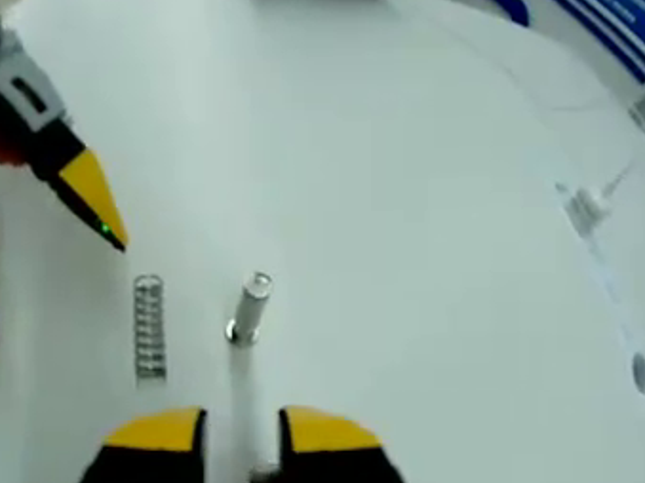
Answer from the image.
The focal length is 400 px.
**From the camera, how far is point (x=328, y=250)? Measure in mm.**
250 mm

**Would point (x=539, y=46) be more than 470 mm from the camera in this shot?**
yes

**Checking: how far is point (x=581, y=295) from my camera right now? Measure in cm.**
30.3 cm

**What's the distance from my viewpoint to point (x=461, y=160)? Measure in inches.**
13.7 in

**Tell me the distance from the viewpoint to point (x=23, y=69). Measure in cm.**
14.0 cm

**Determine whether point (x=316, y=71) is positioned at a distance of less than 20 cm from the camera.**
no

